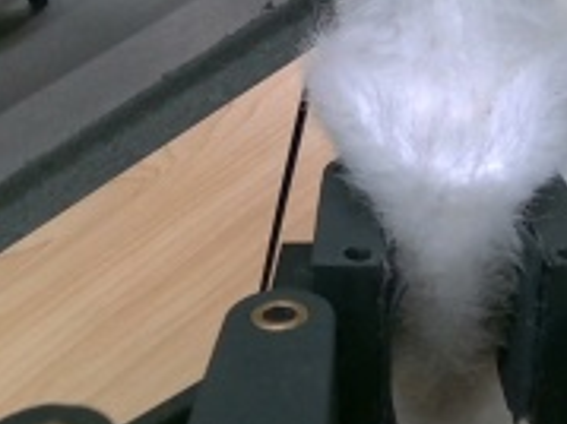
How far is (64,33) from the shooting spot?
5.586ft

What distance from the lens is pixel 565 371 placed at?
7.7 centimetres

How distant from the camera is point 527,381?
8.1 cm

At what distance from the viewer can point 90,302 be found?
426 millimetres

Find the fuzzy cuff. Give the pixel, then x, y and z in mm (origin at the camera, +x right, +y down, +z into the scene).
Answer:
(448, 264), at (21, 7, 88)

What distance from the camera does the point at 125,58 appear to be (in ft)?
5.196

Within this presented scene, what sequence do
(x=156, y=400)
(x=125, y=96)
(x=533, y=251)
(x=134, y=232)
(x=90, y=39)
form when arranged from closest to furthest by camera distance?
(x=533, y=251) → (x=156, y=400) → (x=134, y=232) → (x=125, y=96) → (x=90, y=39)

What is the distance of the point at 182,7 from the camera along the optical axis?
166.5 centimetres

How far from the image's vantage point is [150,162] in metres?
0.489

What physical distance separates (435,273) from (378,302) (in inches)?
0.53

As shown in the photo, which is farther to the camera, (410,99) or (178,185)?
(178,185)

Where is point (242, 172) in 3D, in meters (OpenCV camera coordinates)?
(-0.026, -0.027, 0.463)

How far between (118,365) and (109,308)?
3.9cm

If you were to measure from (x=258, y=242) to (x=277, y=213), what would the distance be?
21mm

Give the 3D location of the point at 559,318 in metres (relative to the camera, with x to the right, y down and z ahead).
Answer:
(0.031, 0.012, 0.074)

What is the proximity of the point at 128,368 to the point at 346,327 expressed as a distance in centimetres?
33.2

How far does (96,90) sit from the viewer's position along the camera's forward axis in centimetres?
153.5

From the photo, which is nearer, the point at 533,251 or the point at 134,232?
the point at 533,251
